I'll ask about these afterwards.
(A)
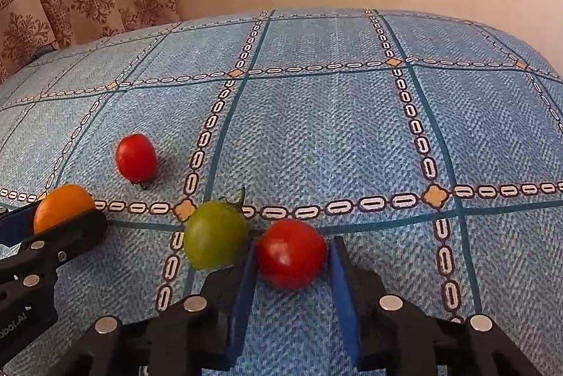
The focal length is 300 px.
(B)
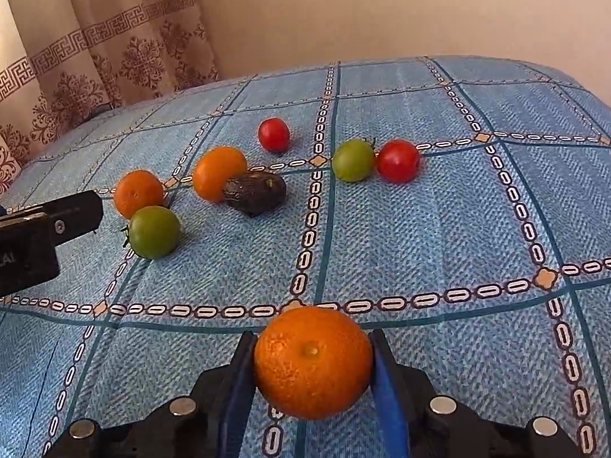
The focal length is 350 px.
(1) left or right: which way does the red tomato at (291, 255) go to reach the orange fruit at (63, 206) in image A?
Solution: left
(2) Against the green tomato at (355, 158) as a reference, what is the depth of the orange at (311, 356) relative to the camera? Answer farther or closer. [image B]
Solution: closer
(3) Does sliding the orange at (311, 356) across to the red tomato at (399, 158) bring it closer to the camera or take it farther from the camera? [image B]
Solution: farther
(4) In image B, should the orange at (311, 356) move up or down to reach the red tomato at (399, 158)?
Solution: up
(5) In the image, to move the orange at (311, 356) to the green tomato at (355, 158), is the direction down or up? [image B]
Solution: up
